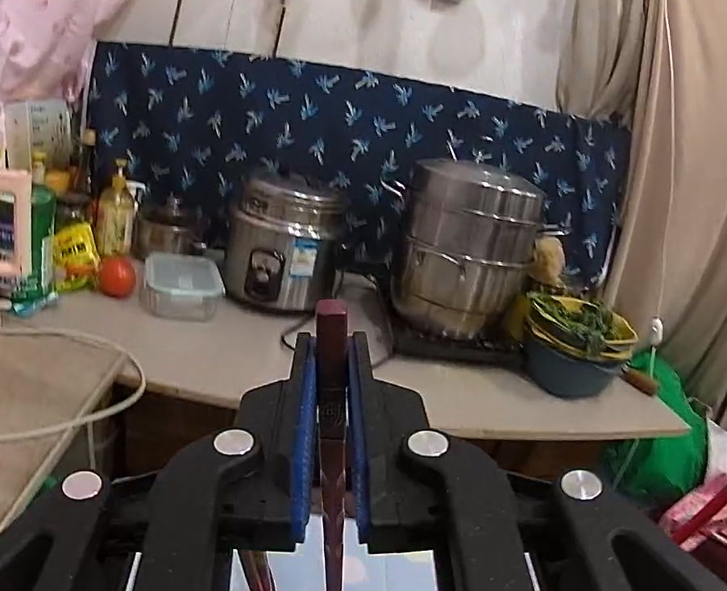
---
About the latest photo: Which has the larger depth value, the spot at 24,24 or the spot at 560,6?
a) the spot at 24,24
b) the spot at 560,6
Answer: b
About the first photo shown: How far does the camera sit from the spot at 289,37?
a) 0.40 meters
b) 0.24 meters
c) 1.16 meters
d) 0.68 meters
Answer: c
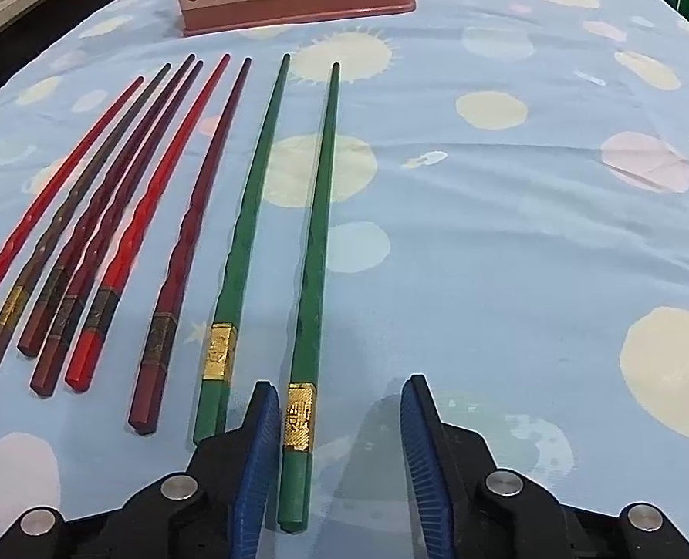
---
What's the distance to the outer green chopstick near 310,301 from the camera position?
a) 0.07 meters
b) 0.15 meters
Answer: b
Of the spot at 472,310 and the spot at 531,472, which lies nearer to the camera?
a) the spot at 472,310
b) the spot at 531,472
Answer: b
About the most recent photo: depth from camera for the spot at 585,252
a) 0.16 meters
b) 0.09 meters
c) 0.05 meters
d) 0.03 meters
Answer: a
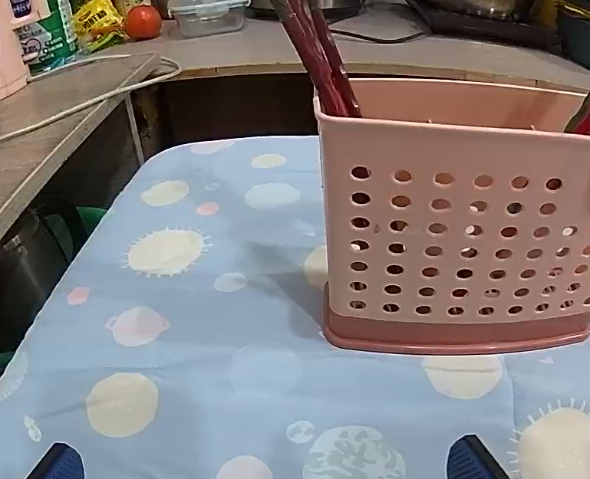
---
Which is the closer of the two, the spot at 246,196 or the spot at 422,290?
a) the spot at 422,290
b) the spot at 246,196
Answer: a
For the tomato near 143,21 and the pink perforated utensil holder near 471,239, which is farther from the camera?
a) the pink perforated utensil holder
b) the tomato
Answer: b
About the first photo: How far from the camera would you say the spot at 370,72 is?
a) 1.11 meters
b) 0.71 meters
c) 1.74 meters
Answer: a
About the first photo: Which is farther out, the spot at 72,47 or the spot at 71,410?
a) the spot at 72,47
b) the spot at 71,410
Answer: a
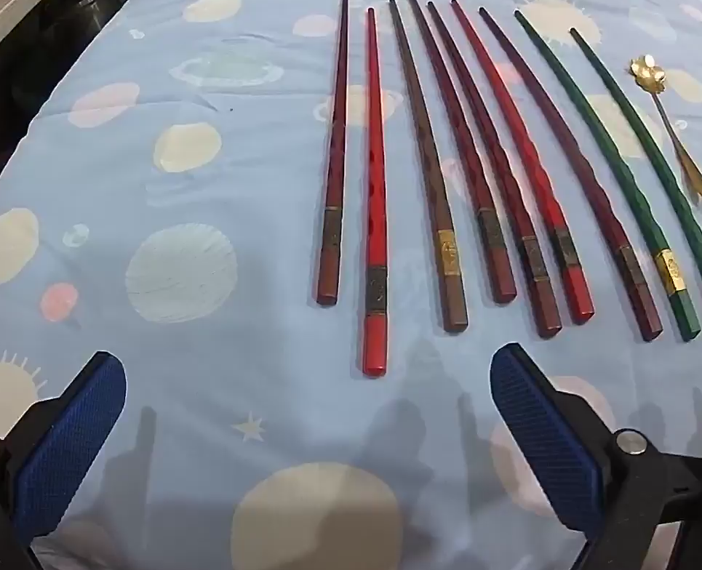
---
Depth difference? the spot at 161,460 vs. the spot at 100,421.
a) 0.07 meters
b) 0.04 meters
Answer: b
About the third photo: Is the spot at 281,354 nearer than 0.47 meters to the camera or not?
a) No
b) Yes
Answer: b
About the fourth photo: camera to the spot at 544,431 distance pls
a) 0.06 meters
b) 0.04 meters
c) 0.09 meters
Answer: c
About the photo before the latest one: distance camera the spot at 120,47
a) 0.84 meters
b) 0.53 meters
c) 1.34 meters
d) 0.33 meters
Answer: a
